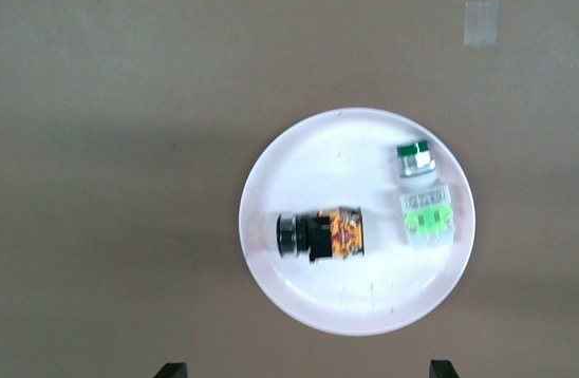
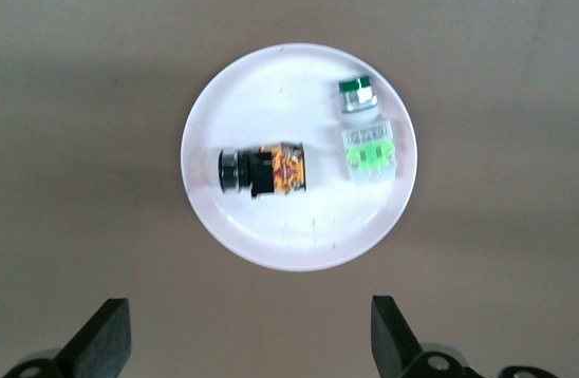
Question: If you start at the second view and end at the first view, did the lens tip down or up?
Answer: up

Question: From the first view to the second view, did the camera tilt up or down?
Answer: down

